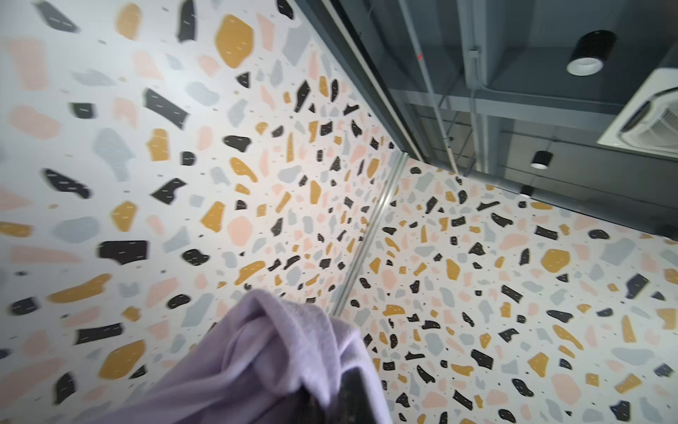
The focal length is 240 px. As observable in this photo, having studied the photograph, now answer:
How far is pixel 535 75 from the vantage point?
224.1cm

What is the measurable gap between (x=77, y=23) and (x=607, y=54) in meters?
2.08

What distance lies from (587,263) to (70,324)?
3.308 ft

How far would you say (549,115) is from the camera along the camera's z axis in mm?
2188

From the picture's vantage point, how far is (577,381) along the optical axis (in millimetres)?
553

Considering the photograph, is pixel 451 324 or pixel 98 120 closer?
pixel 98 120

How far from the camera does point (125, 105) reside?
28.1 centimetres

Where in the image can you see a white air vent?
(652, 121)

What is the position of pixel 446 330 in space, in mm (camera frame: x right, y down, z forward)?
(333, 303, 708)

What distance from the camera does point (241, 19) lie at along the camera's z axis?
0.34 metres

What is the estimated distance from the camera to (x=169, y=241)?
1.225 feet

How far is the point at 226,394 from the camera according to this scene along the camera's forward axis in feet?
0.26

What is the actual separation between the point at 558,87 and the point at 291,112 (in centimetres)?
283.1

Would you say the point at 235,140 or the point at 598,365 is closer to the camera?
the point at 235,140

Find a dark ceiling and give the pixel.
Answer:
(531, 92)

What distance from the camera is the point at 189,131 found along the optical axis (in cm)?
34.1

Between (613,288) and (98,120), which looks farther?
(613,288)

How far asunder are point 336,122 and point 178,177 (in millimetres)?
355

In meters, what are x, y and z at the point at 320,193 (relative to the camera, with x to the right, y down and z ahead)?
(-0.036, -0.066, 0.609)
